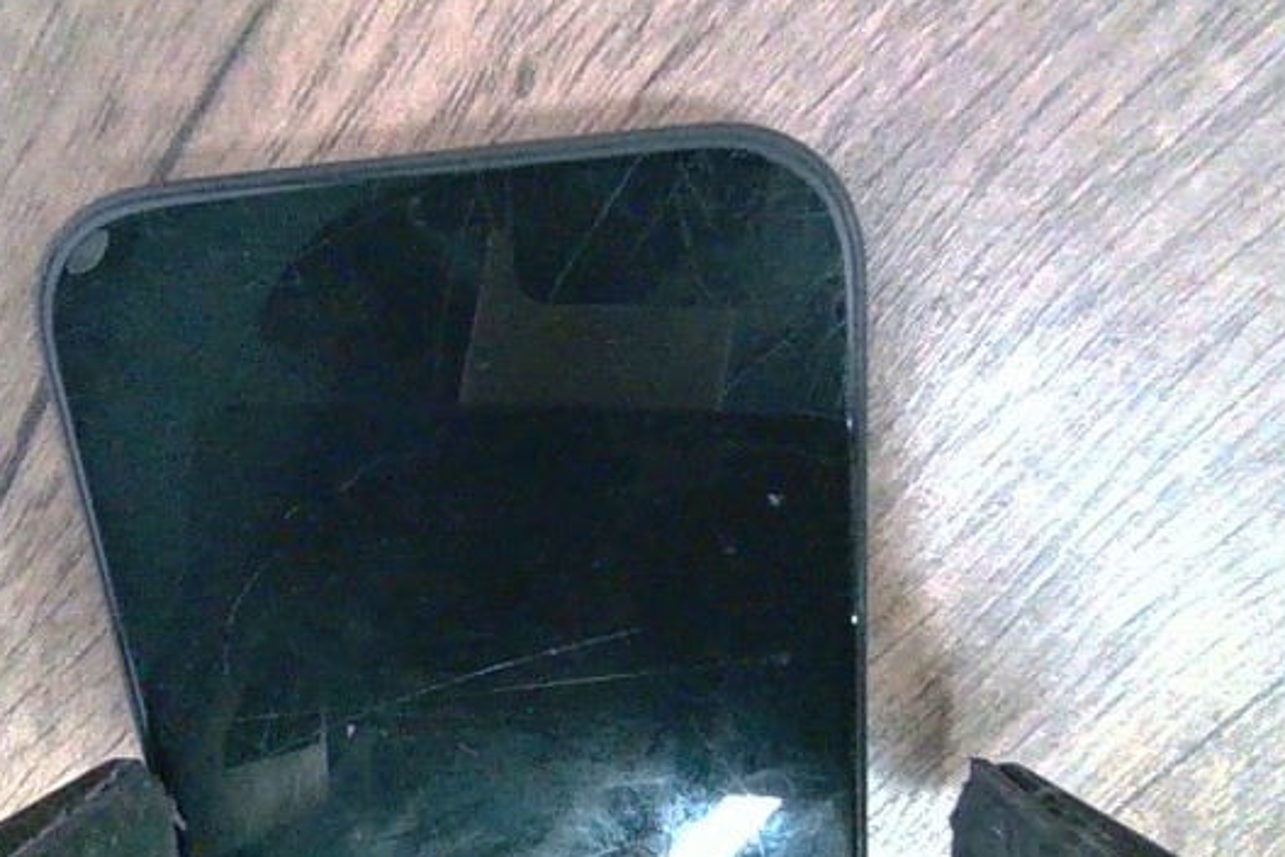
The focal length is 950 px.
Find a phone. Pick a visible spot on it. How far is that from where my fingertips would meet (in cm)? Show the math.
Where the fingertips would meet: pixel (563, 822), depth ≈ 9.5 cm
Phone: pixel (468, 449), depth ≈ 8.7 cm
Forward = object depth - fingertip depth = 8.7 - 9.5 = -0.8 cm
Right of the fingertips ≈ -0.9 cm
Down from the fingertips ≈ -3.7 cm
Distance = √(forward² + right² + down²) = √((-0.8)² + (-0.9)² + (-3.7)²) = 3.9 cm
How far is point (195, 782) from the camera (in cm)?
10.0
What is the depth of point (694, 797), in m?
0.10
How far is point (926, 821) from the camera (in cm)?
10.4
